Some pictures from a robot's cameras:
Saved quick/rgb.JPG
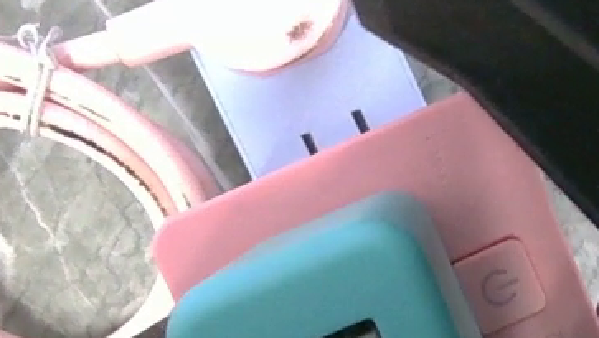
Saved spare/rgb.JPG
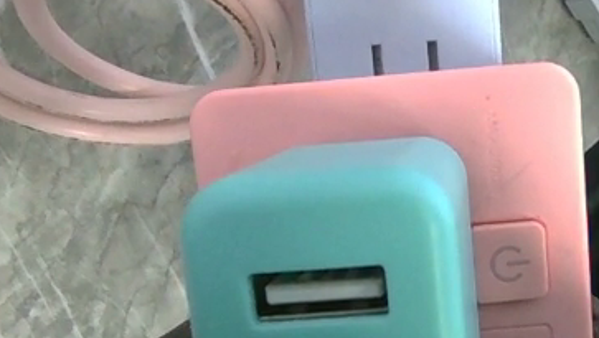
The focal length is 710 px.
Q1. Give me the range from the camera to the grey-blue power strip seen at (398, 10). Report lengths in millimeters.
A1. around 133mm

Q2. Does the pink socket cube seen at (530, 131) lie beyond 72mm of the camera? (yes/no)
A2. yes

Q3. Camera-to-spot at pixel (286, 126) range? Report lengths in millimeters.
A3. around 105mm

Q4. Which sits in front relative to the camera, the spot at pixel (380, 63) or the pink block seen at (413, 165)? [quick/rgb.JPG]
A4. the pink block seen at (413, 165)

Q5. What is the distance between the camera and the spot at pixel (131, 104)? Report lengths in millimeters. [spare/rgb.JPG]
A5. around 178mm

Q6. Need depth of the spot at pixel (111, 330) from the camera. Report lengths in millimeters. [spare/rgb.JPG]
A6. around 250mm

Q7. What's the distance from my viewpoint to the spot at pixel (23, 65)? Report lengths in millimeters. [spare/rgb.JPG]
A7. around 235mm

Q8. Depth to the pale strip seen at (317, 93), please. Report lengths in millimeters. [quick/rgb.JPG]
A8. around 167mm

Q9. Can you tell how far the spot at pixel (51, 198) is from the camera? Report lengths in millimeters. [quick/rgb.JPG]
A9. around 204mm

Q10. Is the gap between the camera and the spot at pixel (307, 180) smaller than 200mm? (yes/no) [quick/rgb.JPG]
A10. yes

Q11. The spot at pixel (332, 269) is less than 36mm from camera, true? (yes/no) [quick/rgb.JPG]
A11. no

